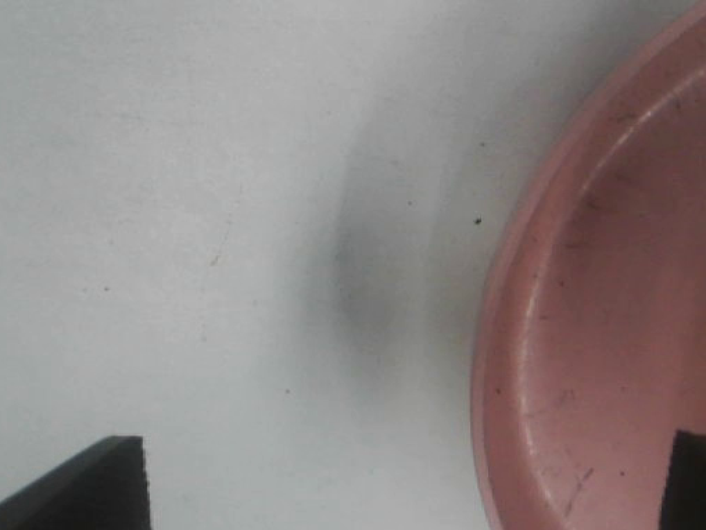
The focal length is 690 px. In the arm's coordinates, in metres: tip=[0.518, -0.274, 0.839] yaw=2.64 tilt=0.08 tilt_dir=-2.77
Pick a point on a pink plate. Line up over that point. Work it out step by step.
Pink plate: at (673, 239)
Going straight down, the gripper lands at: (385, 329)
Offset right in the image ≈ 0.077 m
Offset up in the image ≈ 0.028 m
Image right, in the arm's axes = (cos(yaw), sin(yaw)) = (cos(2.64), sin(2.64)) = (-0.877, 0.481)
Image up, in the arm's axes = (-sin(yaw), cos(yaw)) = (-0.481, -0.877)
Move = offset right · image right + offset up · image up = 0.077 · (-0.877, 0.481) + 0.028 · (-0.481, -0.877) = (-0.081, 0.012) m
New position = tip + move = (0.518, -0.274) + (-0.081, 0.012) = (0.437, -0.262) m
Distance to move = √((-0.081)² + 0.012²) = 0.082 m
Already lined up (within 0.02 m)? 0.082 ≥ 0.02, so no
